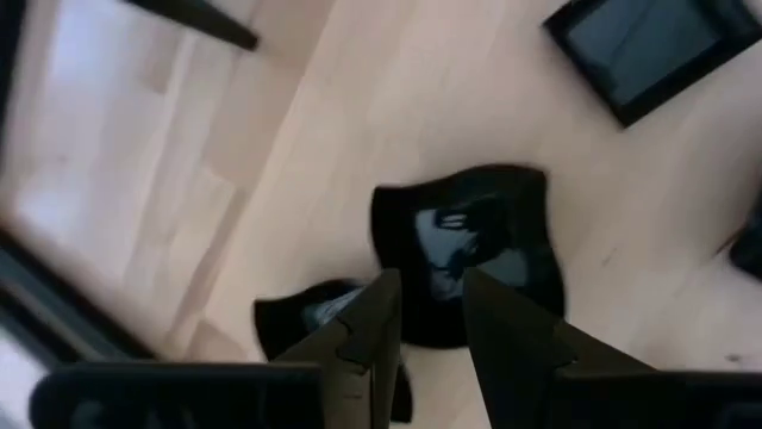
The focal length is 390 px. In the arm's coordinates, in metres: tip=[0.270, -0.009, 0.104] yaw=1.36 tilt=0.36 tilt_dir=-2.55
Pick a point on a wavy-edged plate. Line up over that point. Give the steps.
Wavy-edged plate: at (482, 232)
Spot straight below the gripper: (452, 237)
Gap right in the image ≈ 0.015 m
Gap up in the image ≈ 0.003 m
Image right, in the arm's axes = (cos(yaw), sin(yaw)) = (cos(1.36), sin(1.36)) = (0.209, 0.978)
Image up, in the arm's axes = (-sin(yaw), cos(yaw)) = (-0.978, 0.209)
Move = gap right × image right + gap up × image up = 0.015 × (0.209, 0.978) + 0.003 × (-0.978, 0.209) = (0.000, 0.015) m
Goal = tip + move = (0.270, -0.009) + (0.000, 0.015) = (0.270, 0.006) m
Distance to move = √(0.000² + 0.015²) = 0.015 m
Lined up before the move (within 0.02 m)? 0.015 < 0.02, so yes
